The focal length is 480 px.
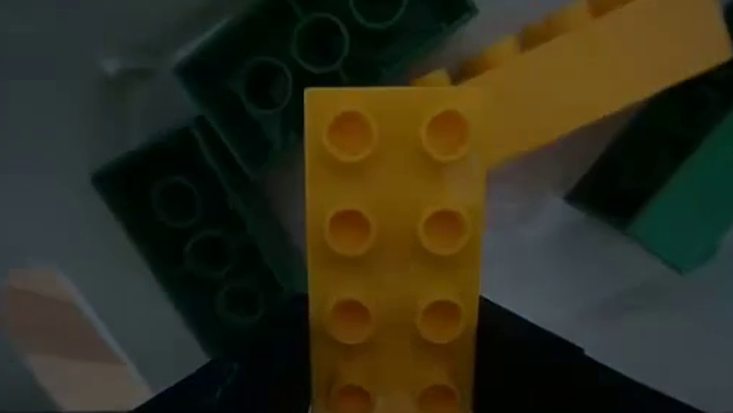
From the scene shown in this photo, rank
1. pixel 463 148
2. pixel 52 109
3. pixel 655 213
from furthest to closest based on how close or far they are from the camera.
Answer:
pixel 52 109 → pixel 655 213 → pixel 463 148

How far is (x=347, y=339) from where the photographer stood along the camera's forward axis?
86 mm

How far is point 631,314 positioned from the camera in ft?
0.499

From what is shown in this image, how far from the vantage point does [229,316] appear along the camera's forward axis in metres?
0.128

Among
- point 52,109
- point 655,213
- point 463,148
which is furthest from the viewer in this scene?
point 52,109

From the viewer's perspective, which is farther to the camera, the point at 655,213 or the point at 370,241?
the point at 655,213

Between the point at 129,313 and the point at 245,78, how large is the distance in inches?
3.71

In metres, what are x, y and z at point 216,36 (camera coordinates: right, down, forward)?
(-0.035, -0.040, 0.111)

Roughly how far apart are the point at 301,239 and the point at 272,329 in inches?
2.14

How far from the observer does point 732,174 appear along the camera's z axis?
10.7cm

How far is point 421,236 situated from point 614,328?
4.04 inches

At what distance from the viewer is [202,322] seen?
0.422ft

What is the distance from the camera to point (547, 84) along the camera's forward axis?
99 millimetres

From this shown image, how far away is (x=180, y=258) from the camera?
12.5 cm

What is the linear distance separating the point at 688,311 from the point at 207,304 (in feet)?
0.479

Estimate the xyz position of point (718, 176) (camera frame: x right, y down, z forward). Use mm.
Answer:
(76, -6, 107)

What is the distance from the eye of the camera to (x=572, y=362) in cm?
7.2

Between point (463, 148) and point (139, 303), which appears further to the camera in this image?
point (139, 303)

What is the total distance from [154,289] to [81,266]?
0.025 meters

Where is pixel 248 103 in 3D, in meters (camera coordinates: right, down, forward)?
(-0.028, -0.024, 0.113)

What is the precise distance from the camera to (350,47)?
11.2cm

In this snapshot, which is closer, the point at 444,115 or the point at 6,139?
the point at 444,115

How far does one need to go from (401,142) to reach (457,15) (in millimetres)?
43
